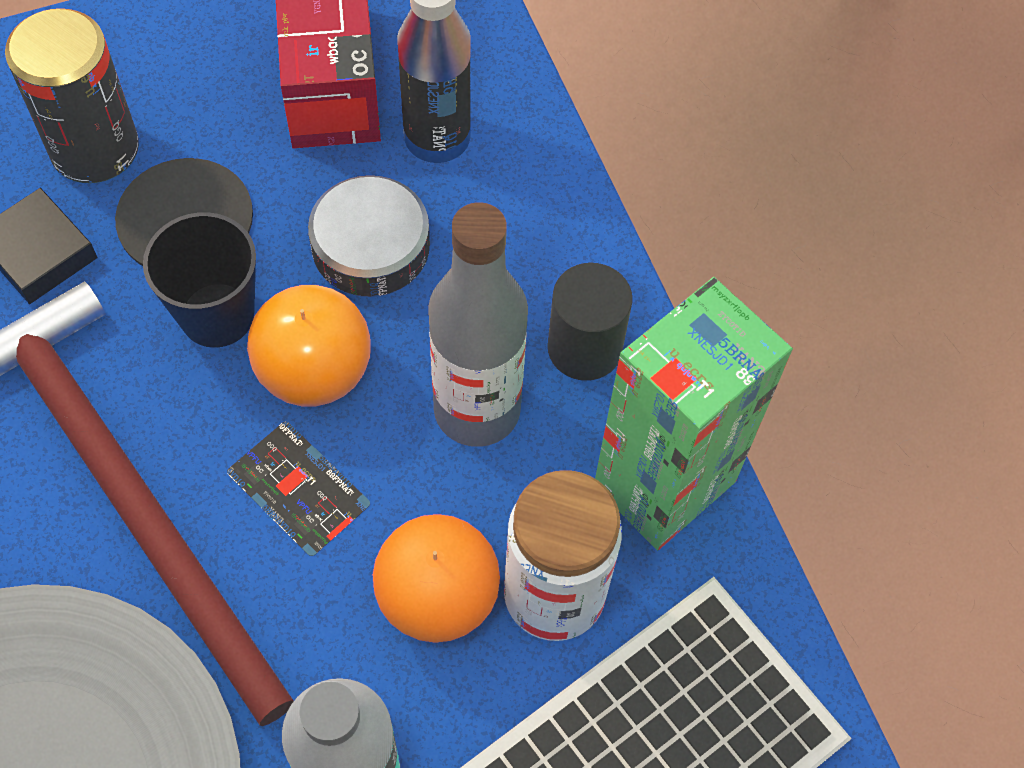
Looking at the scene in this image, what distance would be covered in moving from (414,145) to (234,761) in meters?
0.464

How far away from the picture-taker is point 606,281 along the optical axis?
96.3 centimetres

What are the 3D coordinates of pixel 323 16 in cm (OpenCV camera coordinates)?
(-13.6, -26.6, 105.0)

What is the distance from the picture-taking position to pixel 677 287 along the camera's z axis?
192.5 centimetres

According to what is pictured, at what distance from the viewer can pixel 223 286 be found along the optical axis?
1032 mm

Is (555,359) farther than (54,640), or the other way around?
(555,359)

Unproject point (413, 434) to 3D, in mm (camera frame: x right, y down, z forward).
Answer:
(-67, 34, 989)

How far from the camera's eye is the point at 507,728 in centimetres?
90.2

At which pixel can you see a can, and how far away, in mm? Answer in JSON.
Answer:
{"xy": [369, 235], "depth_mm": 1017}

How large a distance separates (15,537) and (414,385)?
0.281m

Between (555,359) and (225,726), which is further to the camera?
(555,359)

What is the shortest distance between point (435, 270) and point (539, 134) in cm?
14.3

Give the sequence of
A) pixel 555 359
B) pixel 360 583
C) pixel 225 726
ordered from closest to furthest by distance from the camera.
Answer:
pixel 225 726, pixel 360 583, pixel 555 359

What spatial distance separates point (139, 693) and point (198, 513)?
12.5 cm

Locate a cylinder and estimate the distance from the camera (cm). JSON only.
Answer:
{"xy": [588, 320], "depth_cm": 94.9}

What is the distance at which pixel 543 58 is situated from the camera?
1.134 meters

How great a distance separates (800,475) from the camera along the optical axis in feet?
5.938

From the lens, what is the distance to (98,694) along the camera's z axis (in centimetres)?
90.0

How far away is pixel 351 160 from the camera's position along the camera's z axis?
3.567 ft
